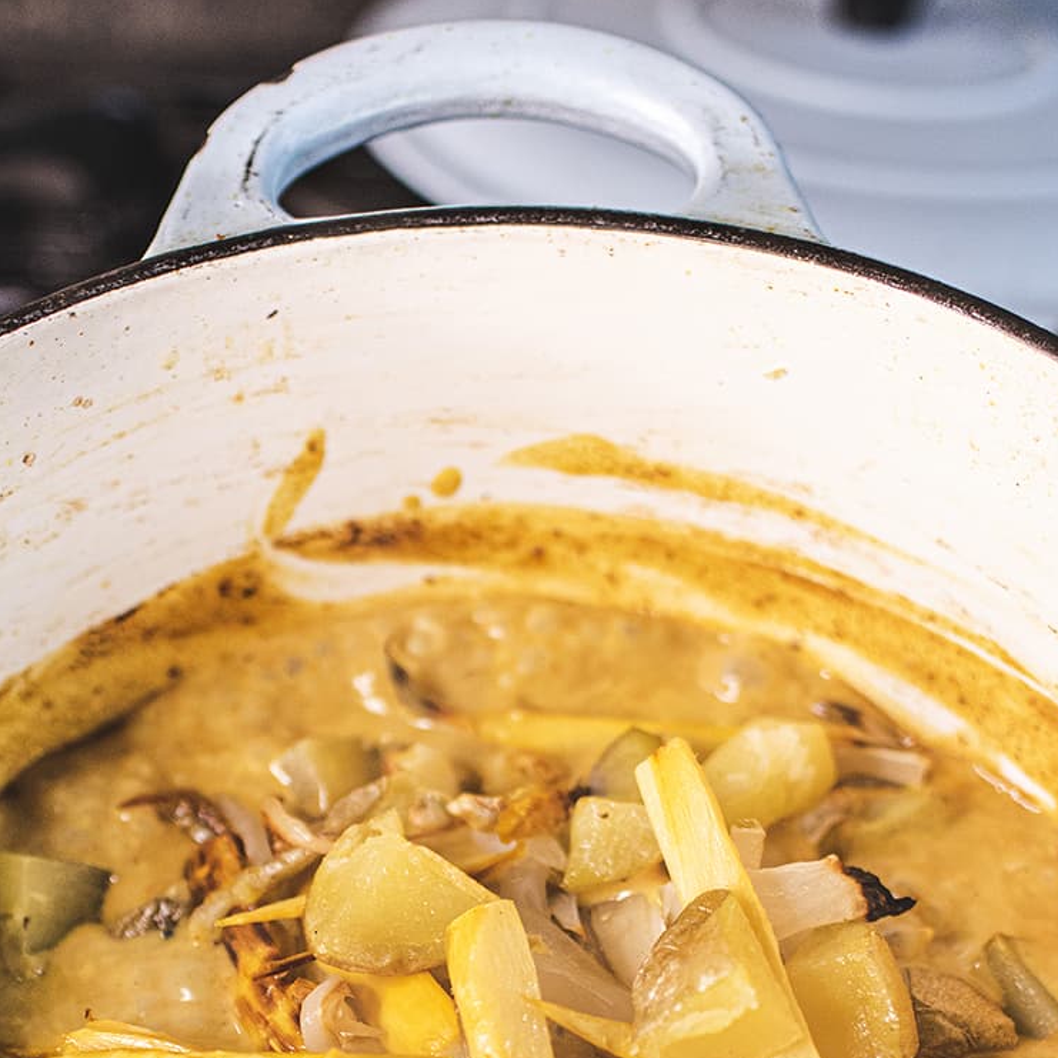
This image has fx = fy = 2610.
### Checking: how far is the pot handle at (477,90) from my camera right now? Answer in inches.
around 17.8 inches

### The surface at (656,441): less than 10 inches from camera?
nope

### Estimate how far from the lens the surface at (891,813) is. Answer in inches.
around 18.9 inches

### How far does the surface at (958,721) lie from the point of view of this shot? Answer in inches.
around 19.6 inches

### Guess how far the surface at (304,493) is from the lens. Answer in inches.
around 19.6 inches

